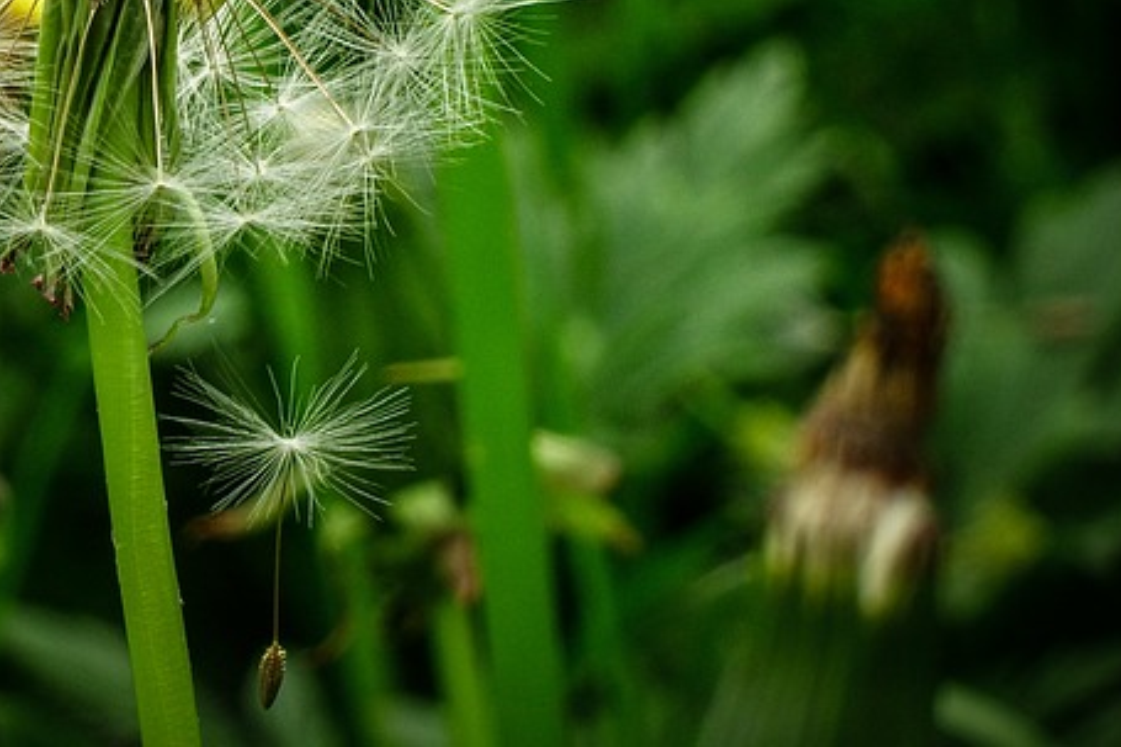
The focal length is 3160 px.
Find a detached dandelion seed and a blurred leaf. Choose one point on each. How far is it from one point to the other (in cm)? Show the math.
Detached dandelion seed: at (291, 462), depth ≈ 18.1 cm
Blurred leaf: at (703, 240), depth ≈ 29.0 cm
Difference across the image ≈ 3.6 cm
Depth difference = 29.0 - 18.1 = 10.9 cm
Total distance = √(difference across the image² + depth difference²) = √(3.6² + 10.9²) = 11.5 cm
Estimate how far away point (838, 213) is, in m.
0.36
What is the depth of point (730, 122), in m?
0.32
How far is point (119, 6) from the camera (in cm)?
16.6
